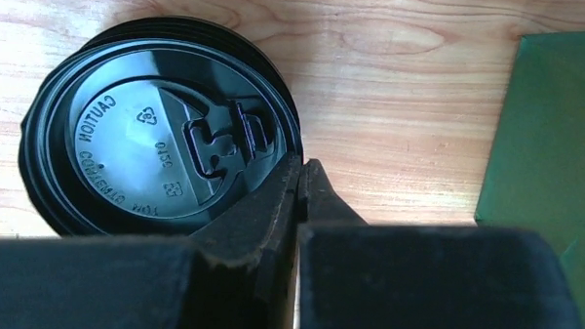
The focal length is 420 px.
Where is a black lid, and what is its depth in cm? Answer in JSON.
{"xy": [162, 119], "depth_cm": 14.3}
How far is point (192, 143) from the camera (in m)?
0.147
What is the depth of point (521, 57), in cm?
18.0
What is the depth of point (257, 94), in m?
0.143
